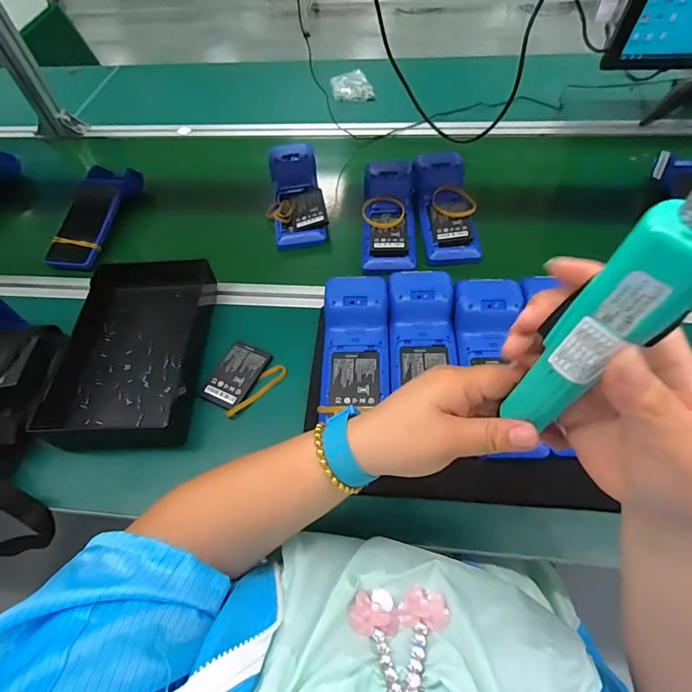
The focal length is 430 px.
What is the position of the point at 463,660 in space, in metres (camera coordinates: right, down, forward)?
(0.074, 0.200, 0.269)

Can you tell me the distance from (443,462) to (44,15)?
9.274ft

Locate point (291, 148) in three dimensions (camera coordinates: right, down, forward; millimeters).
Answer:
(-98, -352, 759)

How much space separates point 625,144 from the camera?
2.440 ft

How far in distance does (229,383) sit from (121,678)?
32.7 centimetres

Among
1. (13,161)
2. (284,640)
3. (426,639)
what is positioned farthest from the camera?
(13,161)

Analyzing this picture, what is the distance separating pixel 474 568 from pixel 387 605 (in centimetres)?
9.0

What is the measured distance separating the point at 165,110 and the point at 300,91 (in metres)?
0.37

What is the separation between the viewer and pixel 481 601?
1.055 ft

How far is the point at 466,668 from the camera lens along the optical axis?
264mm

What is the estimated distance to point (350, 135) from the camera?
825 millimetres

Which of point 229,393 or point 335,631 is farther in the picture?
point 229,393

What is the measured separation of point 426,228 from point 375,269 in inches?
4.54

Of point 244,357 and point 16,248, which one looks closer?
point 244,357

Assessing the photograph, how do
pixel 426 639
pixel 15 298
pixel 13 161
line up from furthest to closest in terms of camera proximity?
1. pixel 13 161
2. pixel 15 298
3. pixel 426 639

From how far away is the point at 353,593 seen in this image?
318mm

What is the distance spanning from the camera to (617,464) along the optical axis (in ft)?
0.76

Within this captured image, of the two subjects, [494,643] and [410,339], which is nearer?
[494,643]

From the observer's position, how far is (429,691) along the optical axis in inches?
10.23

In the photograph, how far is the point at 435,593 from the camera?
1.060ft

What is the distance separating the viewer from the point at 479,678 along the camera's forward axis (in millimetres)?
259

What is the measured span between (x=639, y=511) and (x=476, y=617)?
14.4 cm

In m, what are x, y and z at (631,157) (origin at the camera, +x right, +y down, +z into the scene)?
(0.496, -0.327, 0.739)
